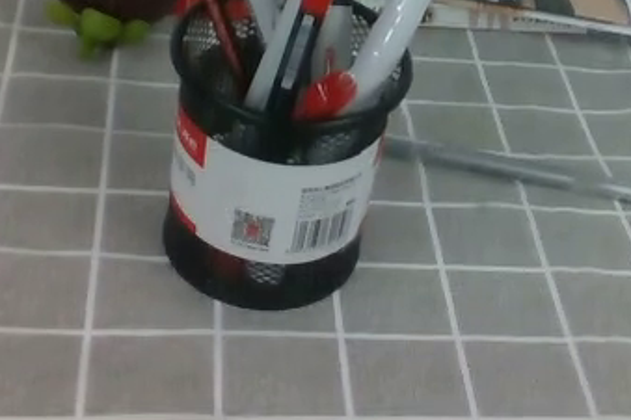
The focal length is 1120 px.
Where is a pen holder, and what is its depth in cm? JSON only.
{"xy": [268, 194], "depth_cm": 41.3}
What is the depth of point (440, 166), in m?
0.540
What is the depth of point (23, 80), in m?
0.536
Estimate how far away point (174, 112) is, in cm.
53.7
